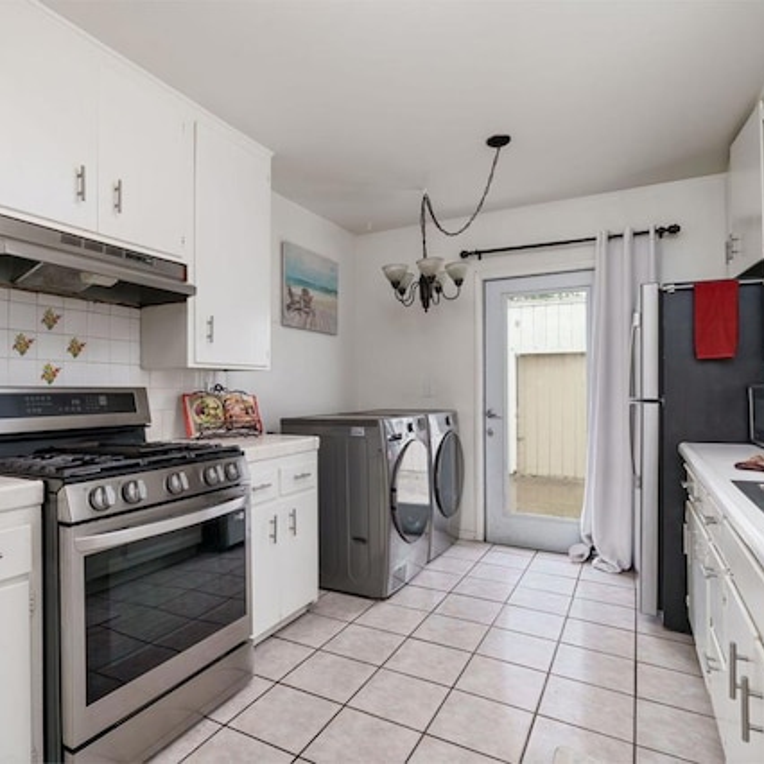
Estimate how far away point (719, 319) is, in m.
2.51
